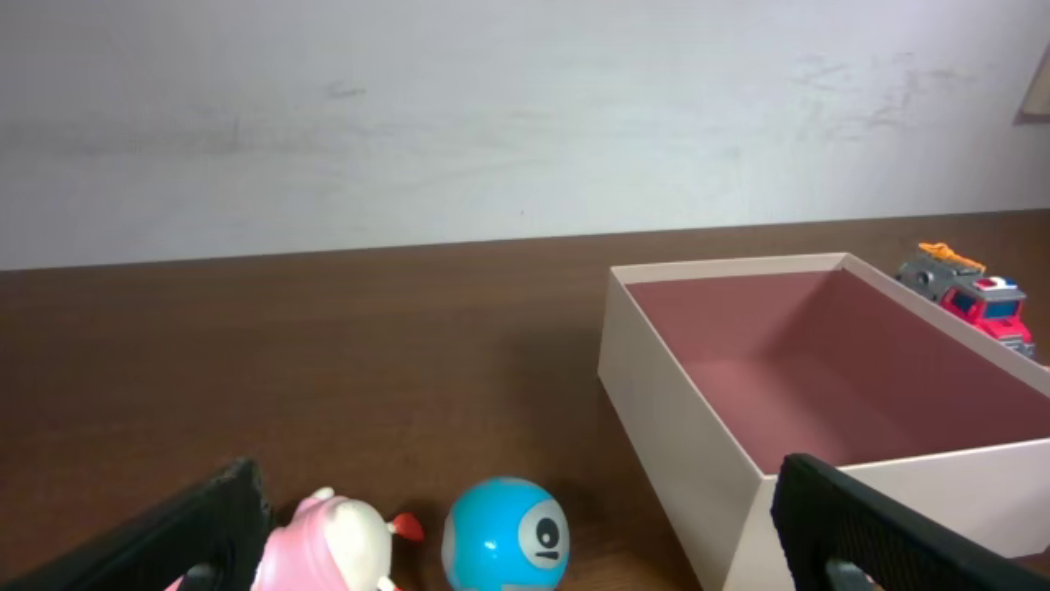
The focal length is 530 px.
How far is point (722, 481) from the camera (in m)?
0.23
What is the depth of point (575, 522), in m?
0.29
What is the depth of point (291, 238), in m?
0.59
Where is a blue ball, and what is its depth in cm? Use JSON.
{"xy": [504, 542], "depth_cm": 22.4}
